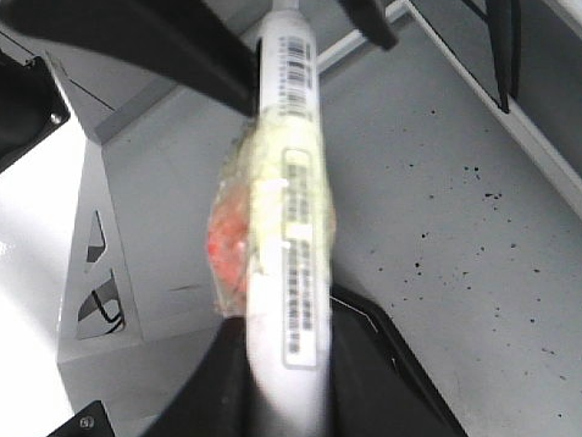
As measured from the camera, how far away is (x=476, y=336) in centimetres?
103.2

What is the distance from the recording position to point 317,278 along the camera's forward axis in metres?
0.105

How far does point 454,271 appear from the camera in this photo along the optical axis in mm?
1073

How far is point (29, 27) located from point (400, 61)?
3.813ft

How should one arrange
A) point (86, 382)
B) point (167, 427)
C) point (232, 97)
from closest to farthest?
point (167, 427) < point (232, 97) < point (86, 382)

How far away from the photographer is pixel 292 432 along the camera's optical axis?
0.299 ft

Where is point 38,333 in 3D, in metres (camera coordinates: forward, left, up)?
(0.552, 0.230, -0.105)

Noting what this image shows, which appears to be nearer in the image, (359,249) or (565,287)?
(565,287)

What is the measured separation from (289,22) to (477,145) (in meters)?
1.042

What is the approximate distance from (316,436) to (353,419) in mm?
11

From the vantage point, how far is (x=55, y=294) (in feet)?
1.771

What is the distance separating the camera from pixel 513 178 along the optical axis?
42.41 inches

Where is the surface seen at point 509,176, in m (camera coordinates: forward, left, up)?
(1.080, -0.394, 0.076)

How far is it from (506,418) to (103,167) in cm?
78.3

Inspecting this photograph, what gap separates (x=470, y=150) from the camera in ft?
3.668

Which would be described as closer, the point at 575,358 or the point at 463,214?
the point at 575,358

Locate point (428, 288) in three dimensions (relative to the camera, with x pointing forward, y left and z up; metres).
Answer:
(1.081, -0.248, -0.126)

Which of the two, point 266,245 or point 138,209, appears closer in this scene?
point 266,245

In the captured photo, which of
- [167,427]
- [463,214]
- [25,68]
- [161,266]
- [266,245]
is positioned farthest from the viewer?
[161,266]

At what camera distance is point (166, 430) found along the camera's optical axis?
0.077 m

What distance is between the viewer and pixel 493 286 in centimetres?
104.3

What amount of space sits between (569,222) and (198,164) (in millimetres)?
760

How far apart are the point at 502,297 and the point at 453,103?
1.247 ft
